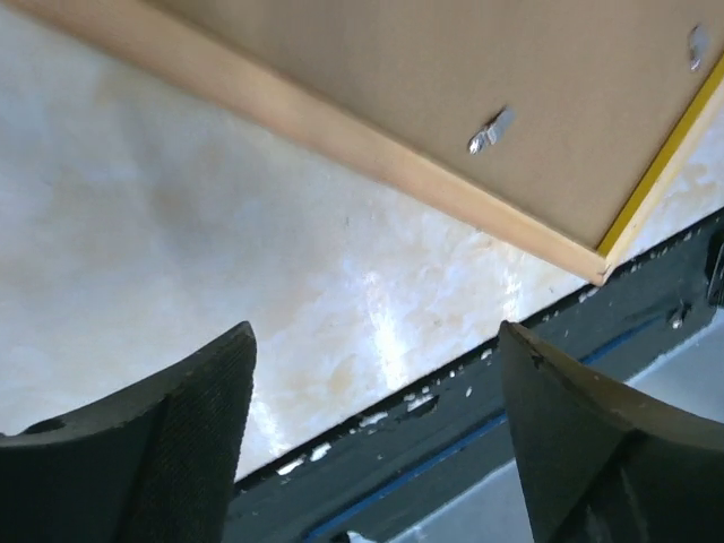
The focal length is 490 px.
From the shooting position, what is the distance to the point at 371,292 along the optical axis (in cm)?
21.7

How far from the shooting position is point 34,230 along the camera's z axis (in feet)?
0.47

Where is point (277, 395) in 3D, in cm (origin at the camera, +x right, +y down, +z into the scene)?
(-3.8, 5.5, 22.0)

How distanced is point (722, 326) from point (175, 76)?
1.622ft

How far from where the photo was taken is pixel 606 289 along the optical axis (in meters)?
0.31

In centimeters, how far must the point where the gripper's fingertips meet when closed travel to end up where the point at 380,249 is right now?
6.6

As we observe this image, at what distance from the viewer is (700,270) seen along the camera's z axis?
360mm

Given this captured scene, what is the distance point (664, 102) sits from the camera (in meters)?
0.24

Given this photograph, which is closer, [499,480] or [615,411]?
[615,411]

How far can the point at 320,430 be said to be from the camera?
246 mm

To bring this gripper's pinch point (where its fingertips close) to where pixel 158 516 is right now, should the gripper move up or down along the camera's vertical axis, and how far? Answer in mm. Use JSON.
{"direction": "down", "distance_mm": 22}

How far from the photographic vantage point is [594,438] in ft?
0.27

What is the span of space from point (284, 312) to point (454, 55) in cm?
11.8

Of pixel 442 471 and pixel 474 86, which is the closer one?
pixel 474 86

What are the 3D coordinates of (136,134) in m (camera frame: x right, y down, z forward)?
(-0.066, -0.040, 0.144)

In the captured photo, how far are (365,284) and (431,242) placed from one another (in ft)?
0.12

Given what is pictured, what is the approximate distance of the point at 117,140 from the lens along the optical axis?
0.469 ft

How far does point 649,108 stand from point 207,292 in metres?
0.23

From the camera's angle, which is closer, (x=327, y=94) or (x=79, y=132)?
(x=79, y=132)

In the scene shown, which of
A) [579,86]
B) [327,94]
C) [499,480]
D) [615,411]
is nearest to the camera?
[615,411]

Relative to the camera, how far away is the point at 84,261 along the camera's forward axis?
155mm

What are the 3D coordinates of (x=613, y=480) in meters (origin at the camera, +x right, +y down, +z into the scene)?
(0.039, 0.033, 0.075)

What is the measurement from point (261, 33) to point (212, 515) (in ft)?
0.42

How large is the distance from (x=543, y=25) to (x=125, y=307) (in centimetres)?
18.7

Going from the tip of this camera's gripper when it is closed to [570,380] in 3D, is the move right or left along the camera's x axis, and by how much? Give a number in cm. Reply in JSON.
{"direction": "right", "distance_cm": 3.7}

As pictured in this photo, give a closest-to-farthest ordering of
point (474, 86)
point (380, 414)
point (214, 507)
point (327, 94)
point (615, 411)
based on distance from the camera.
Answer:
point (615, 411)
point (214, 507)
point (327, 94)
point (474, 86)
point (380, 414)

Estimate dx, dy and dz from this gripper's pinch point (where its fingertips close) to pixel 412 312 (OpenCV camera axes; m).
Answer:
(0.019, 0.001, 0.087)
